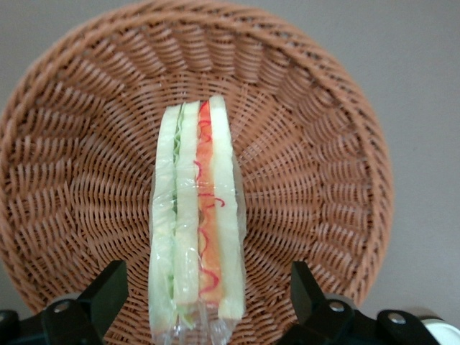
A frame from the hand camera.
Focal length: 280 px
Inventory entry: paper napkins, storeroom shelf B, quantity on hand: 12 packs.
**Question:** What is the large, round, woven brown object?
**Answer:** It is a wicker basket.

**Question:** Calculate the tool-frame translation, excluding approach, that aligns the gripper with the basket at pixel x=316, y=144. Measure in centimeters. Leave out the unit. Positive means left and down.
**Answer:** (-8.3, -6.7)

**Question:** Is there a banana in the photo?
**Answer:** No, there is not.

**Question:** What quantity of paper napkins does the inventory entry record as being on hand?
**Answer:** 12 packs.

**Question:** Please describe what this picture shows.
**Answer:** The picture shows a sandwich in clear plastic wrapping resting in a round brown wicker basket on a grey surface, with the black fingers of a gripper visible at the bottom edge.

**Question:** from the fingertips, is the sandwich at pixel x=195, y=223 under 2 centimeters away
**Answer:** no

